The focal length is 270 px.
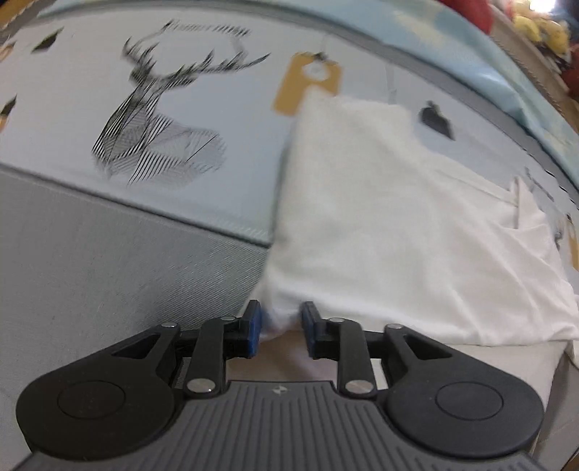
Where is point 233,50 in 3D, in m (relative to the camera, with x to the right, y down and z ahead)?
(-0.057, -0.222, 0.249)

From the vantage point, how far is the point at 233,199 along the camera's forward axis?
19.9 centimetres

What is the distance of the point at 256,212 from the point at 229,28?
0.268 meters

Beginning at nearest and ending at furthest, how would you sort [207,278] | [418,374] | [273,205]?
[418,374] → [207,278] → [273,205]

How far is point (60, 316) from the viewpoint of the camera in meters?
0.147

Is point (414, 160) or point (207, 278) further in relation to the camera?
point (414, 160)

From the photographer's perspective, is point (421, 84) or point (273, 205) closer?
point (273, 205)

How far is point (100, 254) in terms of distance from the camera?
167 millimetres

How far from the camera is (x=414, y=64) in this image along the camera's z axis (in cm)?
32.6

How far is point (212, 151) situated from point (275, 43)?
0.612 feet

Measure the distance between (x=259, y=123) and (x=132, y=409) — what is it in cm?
23.0

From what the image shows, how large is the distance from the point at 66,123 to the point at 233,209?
0.208 meters

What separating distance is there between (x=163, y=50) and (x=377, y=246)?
31.3 centimetres

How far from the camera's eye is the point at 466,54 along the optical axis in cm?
34.9

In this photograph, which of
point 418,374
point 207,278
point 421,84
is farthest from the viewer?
point 421,84

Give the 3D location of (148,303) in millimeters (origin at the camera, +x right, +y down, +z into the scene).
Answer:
(-93, 42, 167)

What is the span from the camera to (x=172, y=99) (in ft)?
0.706

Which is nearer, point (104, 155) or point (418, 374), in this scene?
point (418, 374)

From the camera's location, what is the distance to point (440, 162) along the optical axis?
0.858ft

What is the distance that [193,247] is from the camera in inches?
7.23

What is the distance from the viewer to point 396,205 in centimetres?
20.6

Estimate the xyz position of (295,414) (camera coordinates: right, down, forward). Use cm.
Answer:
(0.3, 3.8, 5.1)
